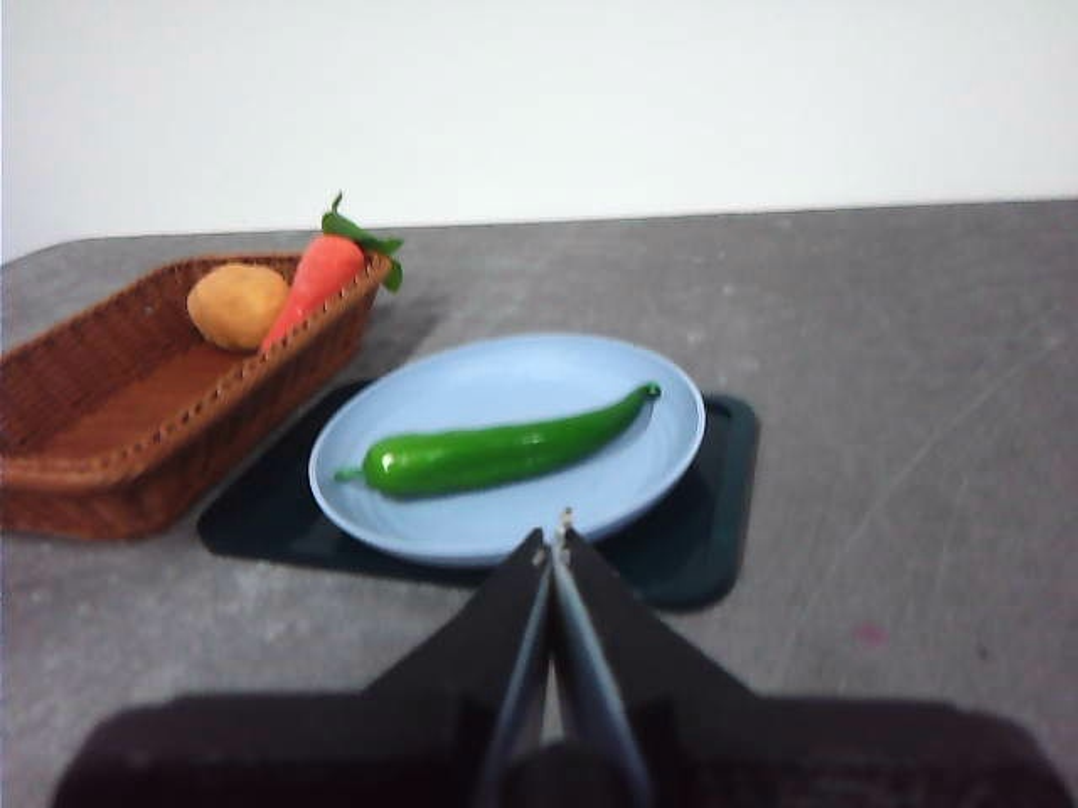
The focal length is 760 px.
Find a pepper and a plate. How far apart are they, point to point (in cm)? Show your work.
Pepper: pixel (507, 448), depth ≈ 36.8 cm
Plate: pixel (490, 379), depth ≈ 45.6 cm
Gap across the image ≈ 3.9 cm
Depth gap = 45.6 - 36.8 = 8.8 cm
Total distance = √(gap across the image² + depth gap²) = √(3.9² + 8.8²) = 9.6 cm
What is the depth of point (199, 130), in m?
0.82
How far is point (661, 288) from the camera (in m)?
0.59
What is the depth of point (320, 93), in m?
0.77
